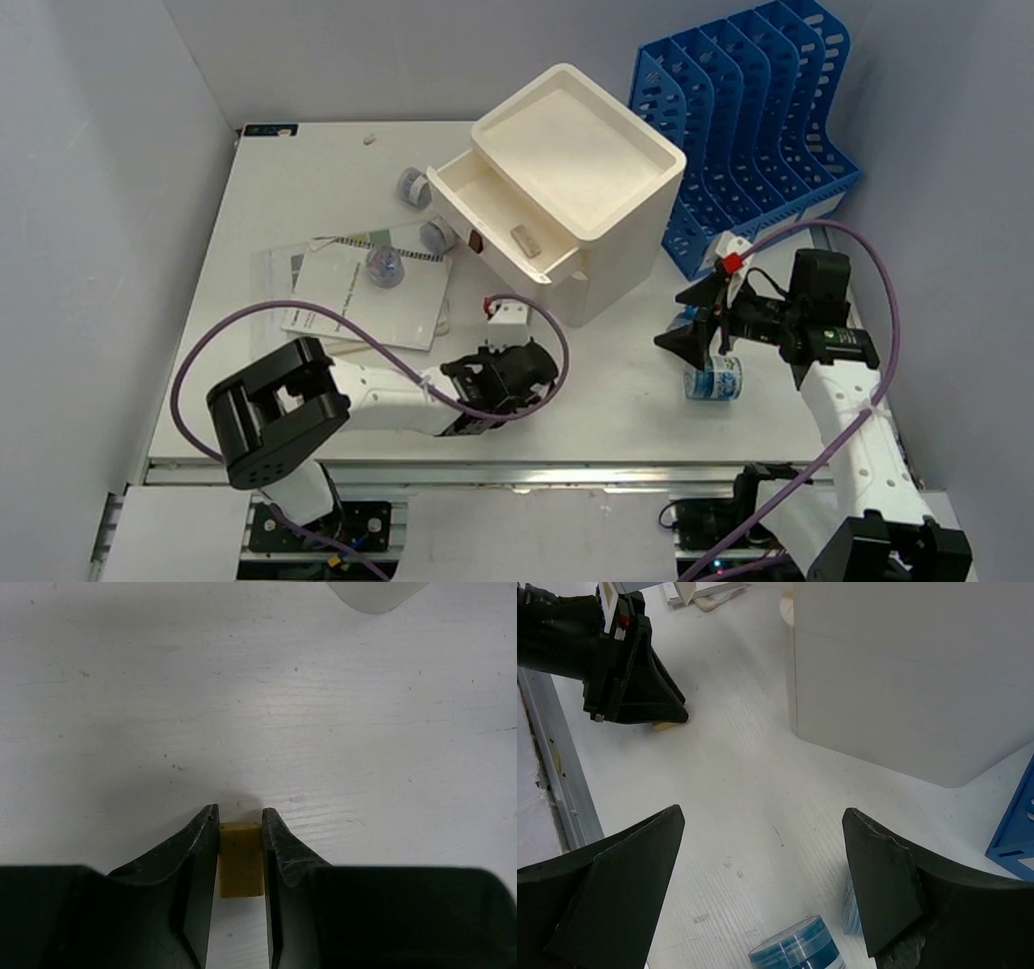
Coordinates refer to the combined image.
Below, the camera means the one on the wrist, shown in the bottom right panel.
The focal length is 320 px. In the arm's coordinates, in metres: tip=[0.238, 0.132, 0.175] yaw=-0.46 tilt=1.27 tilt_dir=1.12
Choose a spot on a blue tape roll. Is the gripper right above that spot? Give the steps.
Blue tape roll: pixel (796, 949)
Where the gripper would land: (778, 861)
Offset right in the picture ≈ 0.015 m
Offset up in the picture ≈ -0.068 m
Picture right, in the arm's axes = (cos(yaw), sin(yaw)) = (cos(-0.46), sin(-0.46)) = (0.896, -0.444)
Picture up, in the arm's axes = (-sin(yaw), cos(yaw)) = (0.444, 0.896)
Move = offset right × picture right + offset up × picture up = 0.015 × (0.896, -0.444) + (-0.068) × (0.444, 0.896) = (-0.017, -0.068) m
Goal = tip + move = (0.238, 0.132) + (-0.017, -0.068) = (0.221, 0.064) m
Distance to move = √((-0.017)² + (-0.068)²) = 0.070 m
Lined up (within 0.02 m)? 0.070 ≥ 0.02, so no
